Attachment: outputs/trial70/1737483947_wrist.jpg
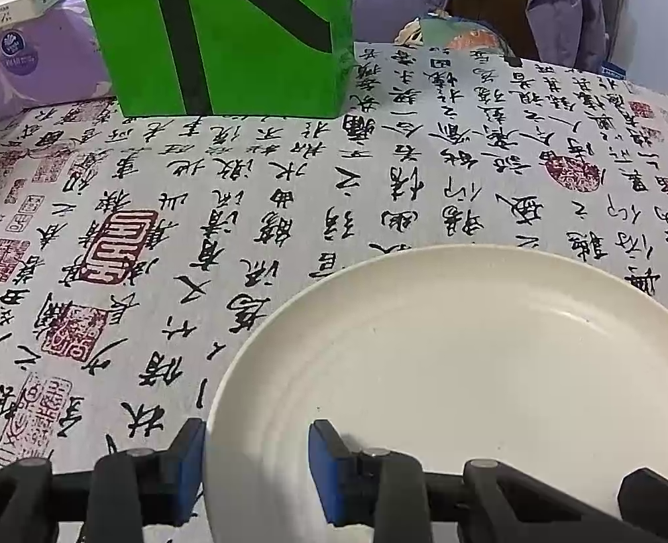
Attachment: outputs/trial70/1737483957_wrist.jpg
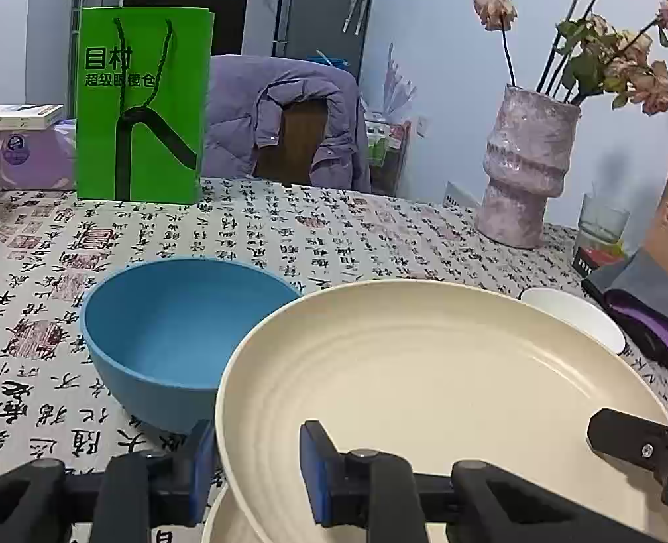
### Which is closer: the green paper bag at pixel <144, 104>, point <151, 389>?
Point <151, 389>, it seems.

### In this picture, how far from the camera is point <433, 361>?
Roughly 22.6 cm.

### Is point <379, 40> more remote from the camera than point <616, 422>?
Yes

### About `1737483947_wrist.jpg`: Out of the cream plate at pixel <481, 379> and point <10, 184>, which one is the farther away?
Point <10, 184>, it's more distant.

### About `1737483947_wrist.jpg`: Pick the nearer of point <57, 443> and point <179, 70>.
Point <57, 443>.

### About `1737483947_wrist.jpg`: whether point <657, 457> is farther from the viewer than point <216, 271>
No

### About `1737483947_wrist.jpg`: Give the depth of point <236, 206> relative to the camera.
That's 28.2 cm.

